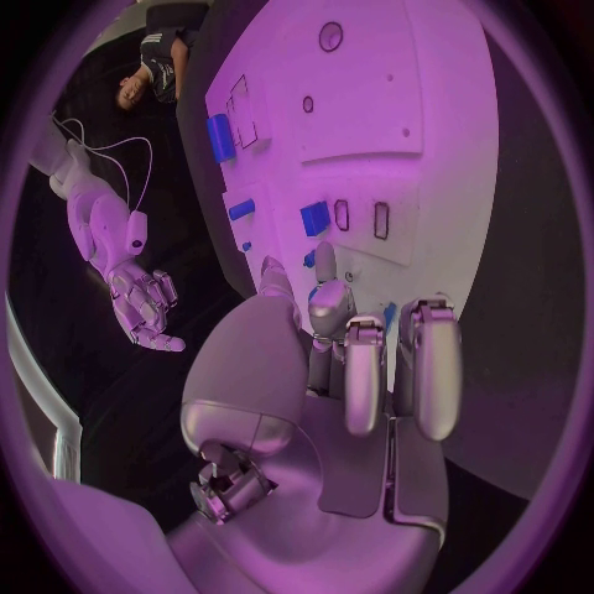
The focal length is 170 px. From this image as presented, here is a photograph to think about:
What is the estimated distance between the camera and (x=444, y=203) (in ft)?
0.275

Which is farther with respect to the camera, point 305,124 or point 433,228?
point 305,124

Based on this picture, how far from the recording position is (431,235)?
0.331 ft

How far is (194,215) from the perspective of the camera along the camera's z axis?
2.289ft

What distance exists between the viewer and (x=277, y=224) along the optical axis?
230mm

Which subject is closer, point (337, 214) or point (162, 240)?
point (337, 214)

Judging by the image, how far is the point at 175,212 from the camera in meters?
0.622

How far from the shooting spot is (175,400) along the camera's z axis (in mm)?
578

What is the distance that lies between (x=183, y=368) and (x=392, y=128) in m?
0.972

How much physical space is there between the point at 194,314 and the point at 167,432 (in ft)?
1.709

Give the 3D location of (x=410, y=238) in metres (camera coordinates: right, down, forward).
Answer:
(0.084, -0.036, 0.111)

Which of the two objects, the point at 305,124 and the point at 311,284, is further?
the point at 311,284

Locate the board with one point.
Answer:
(434, 150)

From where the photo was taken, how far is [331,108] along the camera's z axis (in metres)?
0.100

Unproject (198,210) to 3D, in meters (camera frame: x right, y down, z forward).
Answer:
(-0.501, -0.338, 0.700)

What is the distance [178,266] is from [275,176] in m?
0.780

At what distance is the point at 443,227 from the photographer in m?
0.091

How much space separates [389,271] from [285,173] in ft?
0.462
